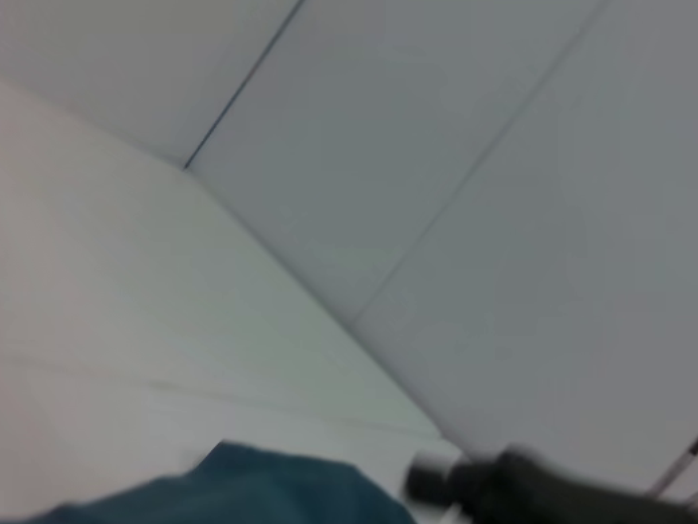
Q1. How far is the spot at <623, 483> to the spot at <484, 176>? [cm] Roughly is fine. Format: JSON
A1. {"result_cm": 37}

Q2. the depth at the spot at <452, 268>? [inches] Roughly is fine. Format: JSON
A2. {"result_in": 38}

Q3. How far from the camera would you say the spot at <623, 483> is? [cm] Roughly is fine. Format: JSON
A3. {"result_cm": 83}

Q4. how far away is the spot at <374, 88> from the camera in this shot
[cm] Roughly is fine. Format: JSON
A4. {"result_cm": 108}

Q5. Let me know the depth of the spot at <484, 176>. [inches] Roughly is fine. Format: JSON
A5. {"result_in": 39}

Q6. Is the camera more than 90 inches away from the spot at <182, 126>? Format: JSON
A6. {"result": false}

